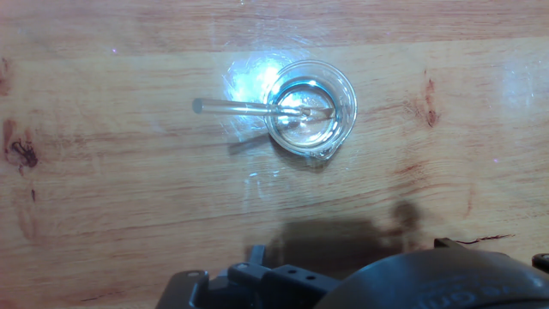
The camera sees pixel <449, 189> at a depth of 427 millimeters.
The distance between the lens and pixel <108, 275> is 432 millimeters.
The z-distance from the camera to pixel <489, 95> is 424 millimeters.
Pixel <379, 231> is at a depth of 429 millimeters.
Taking depth into account, pixel <379, 231> and pixel <489, 95> are 190 millimeters apart.
The range from the camera to pixel <140, 263> is 432 millimeters.
The camera's distance to pixel <520, 33> comes out to 422 millimeters.
